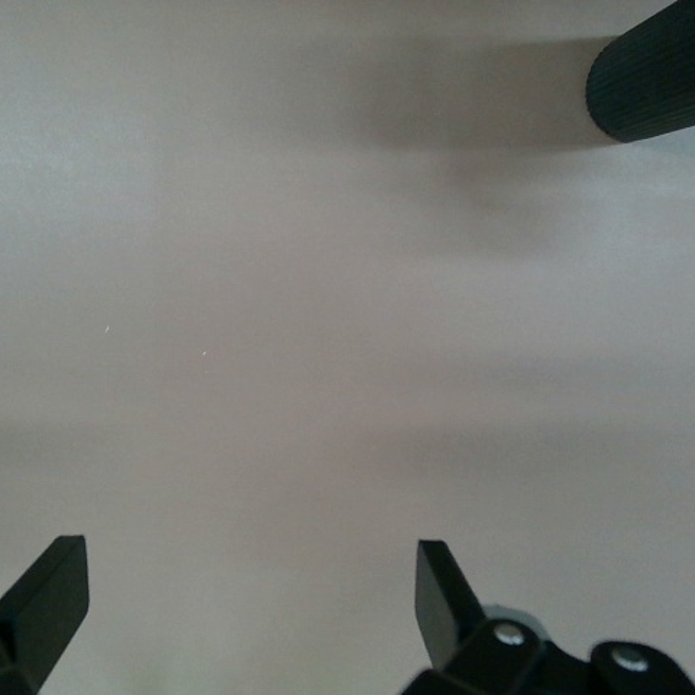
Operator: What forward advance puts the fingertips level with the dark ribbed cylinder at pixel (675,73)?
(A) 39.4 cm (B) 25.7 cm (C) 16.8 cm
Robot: B
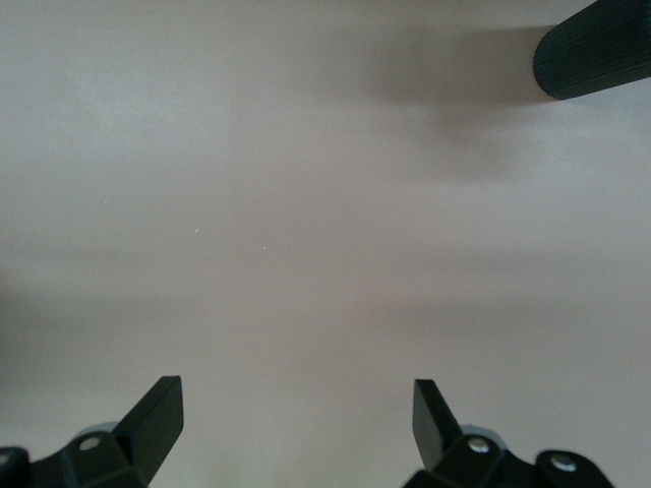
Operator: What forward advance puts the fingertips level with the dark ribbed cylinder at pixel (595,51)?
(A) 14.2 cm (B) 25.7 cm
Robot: B
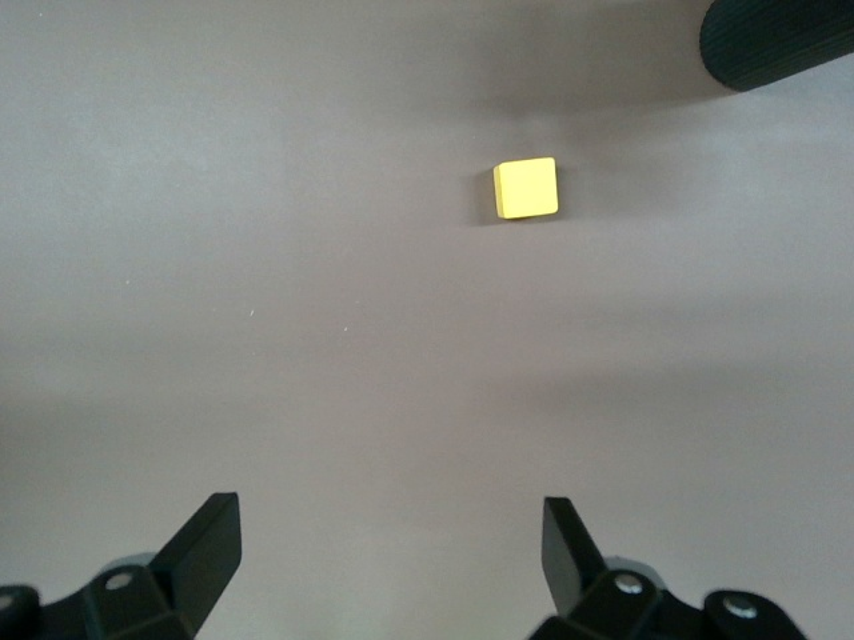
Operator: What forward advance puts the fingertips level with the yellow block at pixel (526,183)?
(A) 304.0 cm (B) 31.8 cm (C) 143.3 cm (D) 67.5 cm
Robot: B
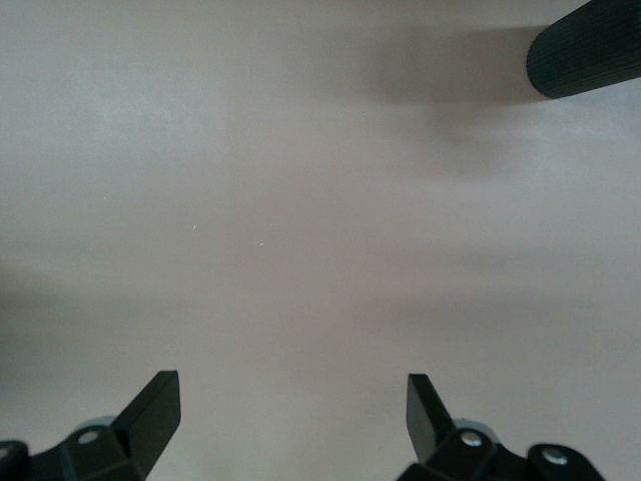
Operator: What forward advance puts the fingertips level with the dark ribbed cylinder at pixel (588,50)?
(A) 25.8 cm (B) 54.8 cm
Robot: A
